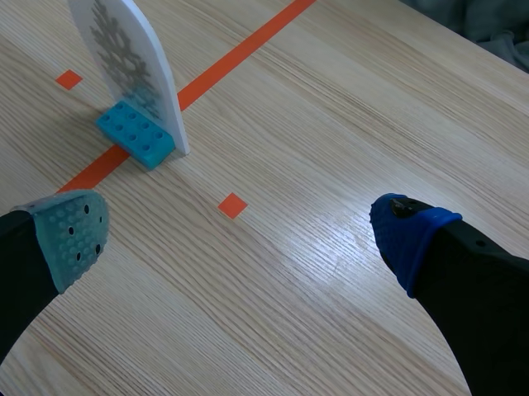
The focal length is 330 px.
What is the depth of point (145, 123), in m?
0.292
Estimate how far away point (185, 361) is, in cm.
24.2
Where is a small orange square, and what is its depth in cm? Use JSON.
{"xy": [232, 205], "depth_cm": 29.8}
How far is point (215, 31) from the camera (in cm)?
38.3
